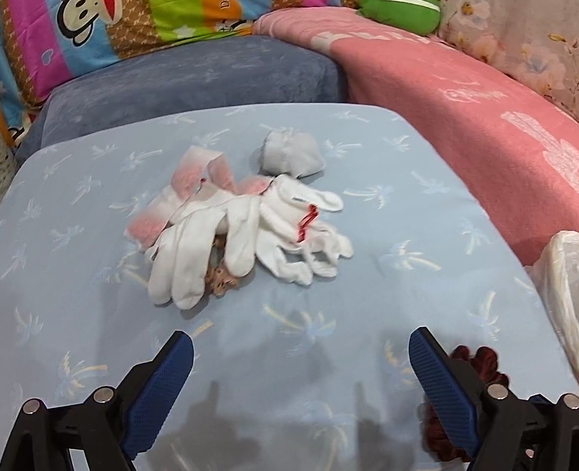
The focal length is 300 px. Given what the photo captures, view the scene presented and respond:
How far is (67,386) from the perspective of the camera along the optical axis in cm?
15.4

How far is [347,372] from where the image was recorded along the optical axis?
0.596 ft

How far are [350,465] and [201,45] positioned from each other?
0.953 metres

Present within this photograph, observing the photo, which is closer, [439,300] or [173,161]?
[439,300]

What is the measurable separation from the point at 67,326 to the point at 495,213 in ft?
1.948

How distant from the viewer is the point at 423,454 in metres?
0.141

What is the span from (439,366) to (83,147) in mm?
483

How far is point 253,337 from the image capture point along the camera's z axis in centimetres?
19.6

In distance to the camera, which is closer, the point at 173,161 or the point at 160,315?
the point at 160,315

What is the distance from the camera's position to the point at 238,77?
54.9cm

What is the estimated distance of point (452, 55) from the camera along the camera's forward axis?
0.698 meters

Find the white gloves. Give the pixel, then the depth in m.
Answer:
[247, 229], 0.212 m

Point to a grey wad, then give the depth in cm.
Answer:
(290, 154), 26.9 cm

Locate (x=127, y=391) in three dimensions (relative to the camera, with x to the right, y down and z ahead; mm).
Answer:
(-50, 46, 70)

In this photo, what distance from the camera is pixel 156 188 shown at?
0.947 feet

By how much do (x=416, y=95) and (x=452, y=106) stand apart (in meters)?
0.080

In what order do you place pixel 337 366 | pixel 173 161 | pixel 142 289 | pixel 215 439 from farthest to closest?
pixel 173 161, pixel 142 289, pixel 337 366, pixel 215 439

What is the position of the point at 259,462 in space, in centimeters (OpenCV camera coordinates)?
(-2.0, 13.7, 14.0)

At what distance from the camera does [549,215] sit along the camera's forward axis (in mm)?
324
